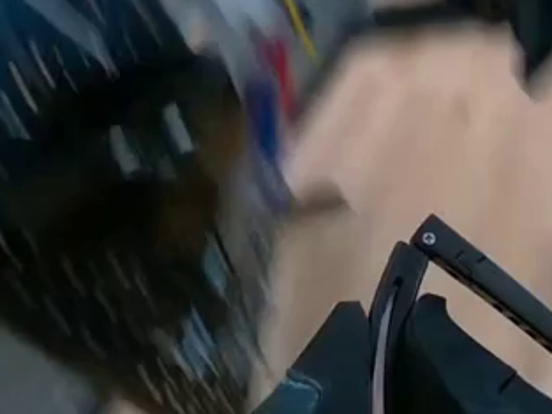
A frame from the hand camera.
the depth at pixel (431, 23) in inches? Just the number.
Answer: 29.0
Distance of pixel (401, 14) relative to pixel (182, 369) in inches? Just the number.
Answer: 23.9
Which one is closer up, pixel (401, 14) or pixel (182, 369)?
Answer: pixel (182, 369)
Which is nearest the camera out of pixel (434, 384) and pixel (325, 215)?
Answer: pixel (434, 384)
